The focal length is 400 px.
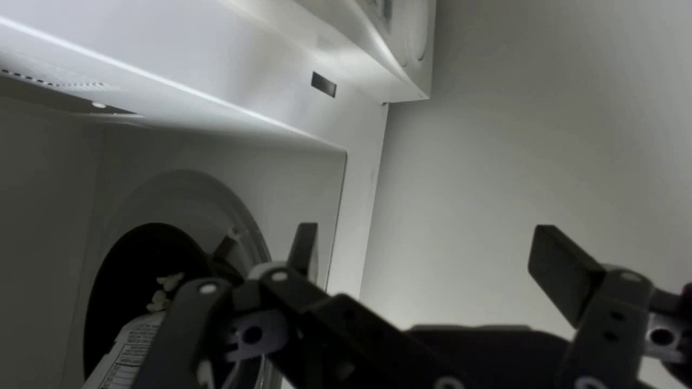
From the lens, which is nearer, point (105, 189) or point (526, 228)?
point (526, 228)

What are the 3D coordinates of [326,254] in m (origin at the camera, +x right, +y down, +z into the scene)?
(-0.016, 0.042, 0.284)

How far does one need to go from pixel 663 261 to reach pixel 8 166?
1.770 ft

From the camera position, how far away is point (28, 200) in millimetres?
407

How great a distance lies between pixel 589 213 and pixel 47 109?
47.5 centimetres

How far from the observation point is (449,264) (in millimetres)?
284

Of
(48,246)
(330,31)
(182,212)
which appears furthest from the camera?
(48,246)

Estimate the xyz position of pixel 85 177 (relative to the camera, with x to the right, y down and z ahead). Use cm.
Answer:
(-29.5, -2.1, 44.5)

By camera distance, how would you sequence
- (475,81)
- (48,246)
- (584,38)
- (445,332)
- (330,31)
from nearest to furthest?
1. (445,332)
2. (330,31)
3. (584,38)
4. (475,81)
5. (48,246)

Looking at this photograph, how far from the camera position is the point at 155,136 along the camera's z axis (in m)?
0.399

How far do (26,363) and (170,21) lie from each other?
0.453 metres

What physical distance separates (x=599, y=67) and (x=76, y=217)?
508 mm

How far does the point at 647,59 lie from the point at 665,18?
2.4cm

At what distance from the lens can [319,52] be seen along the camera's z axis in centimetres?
21.7

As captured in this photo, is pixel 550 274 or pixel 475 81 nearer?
pixel 550 274

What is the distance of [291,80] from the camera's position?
213 mm

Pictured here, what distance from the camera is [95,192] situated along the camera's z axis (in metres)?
0.453

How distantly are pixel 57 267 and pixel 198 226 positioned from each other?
0.679 feet

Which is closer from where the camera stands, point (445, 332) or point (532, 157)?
point (445, 332)

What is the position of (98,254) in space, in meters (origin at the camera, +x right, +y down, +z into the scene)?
(-0.274, 0.064, 0.435)

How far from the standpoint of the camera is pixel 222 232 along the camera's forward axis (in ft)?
1.105

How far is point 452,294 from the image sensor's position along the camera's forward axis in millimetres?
280

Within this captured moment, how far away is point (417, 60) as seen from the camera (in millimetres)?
264
